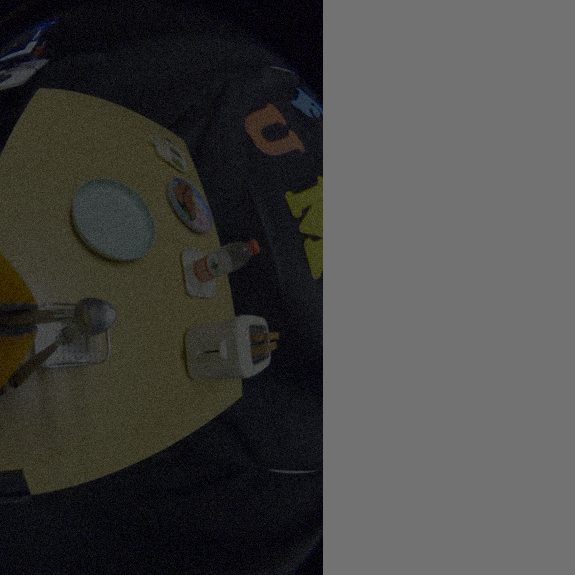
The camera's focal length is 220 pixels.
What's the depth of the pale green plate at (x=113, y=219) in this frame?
About 44.5 cm

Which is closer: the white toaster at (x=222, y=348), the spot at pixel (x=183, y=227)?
The white toaster at (x=222, y=348)

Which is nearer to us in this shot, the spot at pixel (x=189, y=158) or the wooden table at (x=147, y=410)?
The wooden table at (x=147, y=410)

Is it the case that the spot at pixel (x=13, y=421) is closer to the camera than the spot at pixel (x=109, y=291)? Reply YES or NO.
YES

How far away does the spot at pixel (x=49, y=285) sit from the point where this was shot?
About 30.6 cm

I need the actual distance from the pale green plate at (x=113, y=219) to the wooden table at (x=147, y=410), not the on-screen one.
About 40.2 cm

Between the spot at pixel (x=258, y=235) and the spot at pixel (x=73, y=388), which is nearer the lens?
The spot at pixel (x=73, y=388)

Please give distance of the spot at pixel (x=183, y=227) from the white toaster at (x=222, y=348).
About 39.4 cm

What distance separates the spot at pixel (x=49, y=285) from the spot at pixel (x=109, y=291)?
About 12.8 cm

